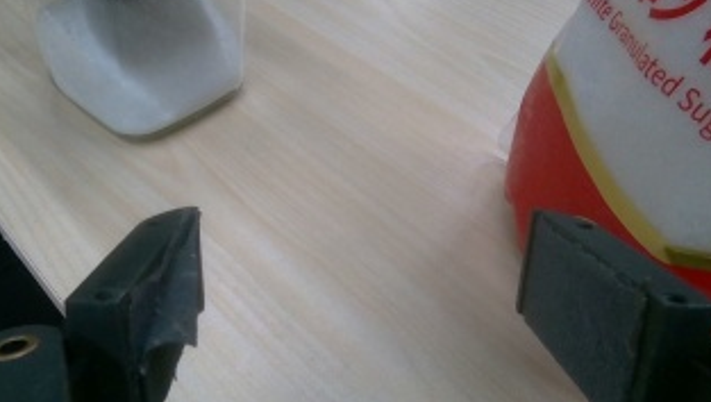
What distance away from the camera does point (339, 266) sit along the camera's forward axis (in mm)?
179

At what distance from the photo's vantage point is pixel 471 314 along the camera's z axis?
0.176 metres

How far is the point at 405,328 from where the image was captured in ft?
0.551

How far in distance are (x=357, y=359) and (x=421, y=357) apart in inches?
0.83

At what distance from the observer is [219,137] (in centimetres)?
21.4

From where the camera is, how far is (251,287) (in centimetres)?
16.7

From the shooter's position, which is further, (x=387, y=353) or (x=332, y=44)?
(x=332, y=44)

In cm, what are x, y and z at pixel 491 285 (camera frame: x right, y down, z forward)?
(5.0, 3.1, 18.7)

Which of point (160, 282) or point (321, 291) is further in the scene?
point (321, 291)

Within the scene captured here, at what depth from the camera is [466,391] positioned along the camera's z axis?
0.514ft

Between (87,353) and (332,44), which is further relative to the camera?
(332,44)

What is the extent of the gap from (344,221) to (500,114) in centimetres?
11.5

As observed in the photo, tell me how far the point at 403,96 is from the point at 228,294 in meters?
0.143

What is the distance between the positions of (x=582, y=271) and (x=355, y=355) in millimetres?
90

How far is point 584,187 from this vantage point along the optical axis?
0.145 m

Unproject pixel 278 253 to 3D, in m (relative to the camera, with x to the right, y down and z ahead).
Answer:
(-0.028, 0.019, 0.179)

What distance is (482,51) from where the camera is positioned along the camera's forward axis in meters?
0.301

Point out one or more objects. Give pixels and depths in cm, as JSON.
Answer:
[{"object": "jar", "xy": [135, 44], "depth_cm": 17.9}, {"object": "bag", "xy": [698, 103], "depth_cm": 11.1}]
